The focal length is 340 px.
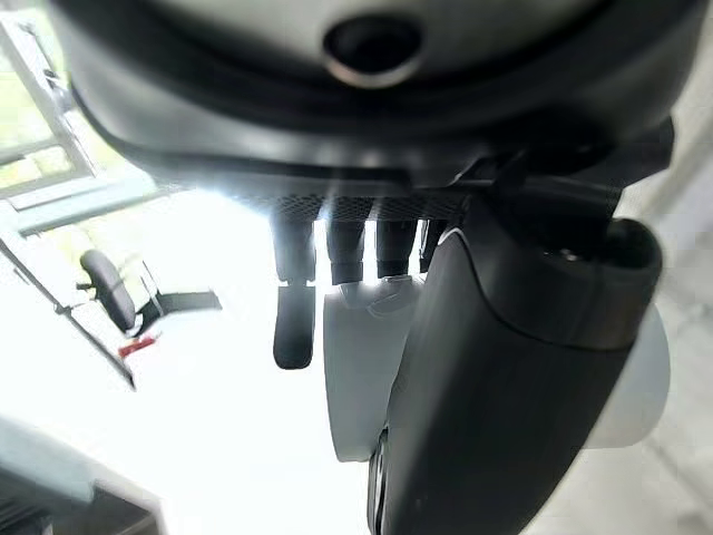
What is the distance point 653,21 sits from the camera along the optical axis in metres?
0.039

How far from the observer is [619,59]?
42 millimetres

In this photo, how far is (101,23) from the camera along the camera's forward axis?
0.135 feet

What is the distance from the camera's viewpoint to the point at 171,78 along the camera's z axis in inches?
1.79

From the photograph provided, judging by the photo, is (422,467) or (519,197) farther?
(422,467)

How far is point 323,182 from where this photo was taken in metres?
0.062

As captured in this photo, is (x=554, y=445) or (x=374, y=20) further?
(x=554, y=445)

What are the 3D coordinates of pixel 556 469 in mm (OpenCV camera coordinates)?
(38, 38, 69)

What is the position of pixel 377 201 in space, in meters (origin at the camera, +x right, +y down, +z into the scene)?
(0.001, -0.021, 0.086)

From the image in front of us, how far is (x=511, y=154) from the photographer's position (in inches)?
2.12

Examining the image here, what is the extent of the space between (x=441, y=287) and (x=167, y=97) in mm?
55

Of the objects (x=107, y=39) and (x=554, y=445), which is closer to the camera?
(x=107, y=39)

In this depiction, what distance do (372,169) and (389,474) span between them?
0.078m

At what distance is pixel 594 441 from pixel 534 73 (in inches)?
5.71

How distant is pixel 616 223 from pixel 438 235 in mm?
75

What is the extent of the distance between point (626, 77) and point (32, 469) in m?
0.335

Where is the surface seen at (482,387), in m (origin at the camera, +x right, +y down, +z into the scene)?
(0.021, 0.020, 0.063)

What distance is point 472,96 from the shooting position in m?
0.048

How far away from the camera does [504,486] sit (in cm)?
7.3

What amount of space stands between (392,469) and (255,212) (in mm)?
76

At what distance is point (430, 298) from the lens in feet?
0.241
